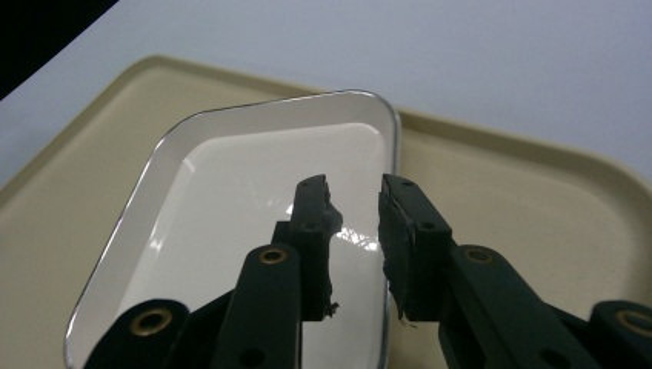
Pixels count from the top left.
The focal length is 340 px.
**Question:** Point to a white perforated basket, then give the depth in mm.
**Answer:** I don't see a white perforated basket.

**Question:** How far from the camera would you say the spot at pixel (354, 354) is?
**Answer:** 128 mm

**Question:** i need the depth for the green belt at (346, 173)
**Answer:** I don't see the green belt anywhere in the frame.

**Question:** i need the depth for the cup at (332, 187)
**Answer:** I can't spot any cup.

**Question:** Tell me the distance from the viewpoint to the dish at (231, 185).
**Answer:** 196 mm

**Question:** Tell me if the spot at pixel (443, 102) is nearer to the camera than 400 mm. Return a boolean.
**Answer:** True

